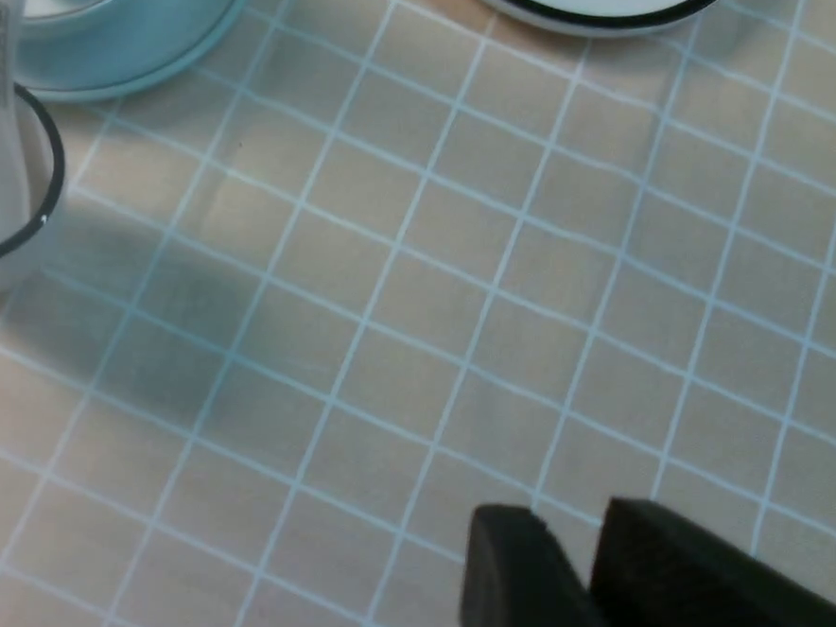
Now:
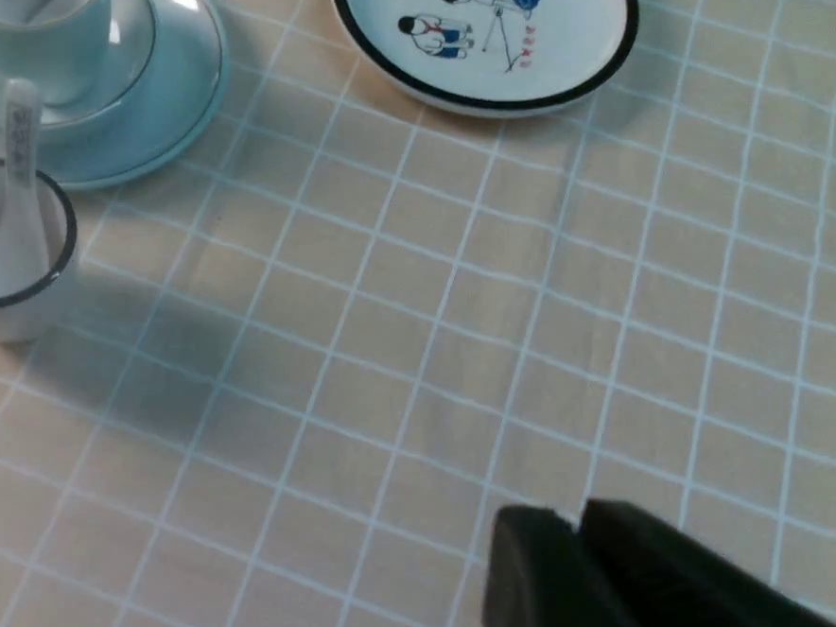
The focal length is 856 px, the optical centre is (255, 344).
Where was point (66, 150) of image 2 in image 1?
[57, 48]
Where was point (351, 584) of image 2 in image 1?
[371, 607]
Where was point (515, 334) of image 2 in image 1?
[584, 311]
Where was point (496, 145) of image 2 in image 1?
[578, 68]
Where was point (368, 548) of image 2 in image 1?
[395, 561]
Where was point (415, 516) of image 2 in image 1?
[451, 526]
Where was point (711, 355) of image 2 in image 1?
[807, 347]
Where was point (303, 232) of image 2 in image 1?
[340, 169]
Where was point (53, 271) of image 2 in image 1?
[36, 218]
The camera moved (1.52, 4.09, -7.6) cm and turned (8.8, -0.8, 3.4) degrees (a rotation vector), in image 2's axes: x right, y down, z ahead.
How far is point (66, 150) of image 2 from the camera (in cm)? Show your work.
Same point in image 1: (57, 48)
Lens distortion: small
Without the rotation = (57, 48) rotated by (-8.8, 0.8, -3.4) degrees = (64, 201)
Shift in y = 201 - 150 = 51 px
Pixels from centre = 201 - 344 = -143 px
Depth = (focal length * move down - pixels from centre * move ahead) / shift = (856 * 4.09 - (-143) * (-7.6)) / 51 = (3501.04 - 1086.8) / 51 = 2414.24 / 51 = 47.3 cm
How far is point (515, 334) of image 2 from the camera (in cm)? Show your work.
Same point in image 1: (584, 311)
Lens distortion: small
Without the rotation = (584, 311) rotated by (-8.8, 0.8, -3.4) degrees = (601, 423)
Shift in y = 423 - 334 = 89 px
Pixels from centre = 423 - 344 = 79 px
Depth = (focal length * move down - pixels from centre * move ahead) / shift = (856 * 4.09 - 79 * (-7.6)) / 89 = (3501.04 - (-600.4)) / 89 = 4101.44 / 89 = 46.1 cm
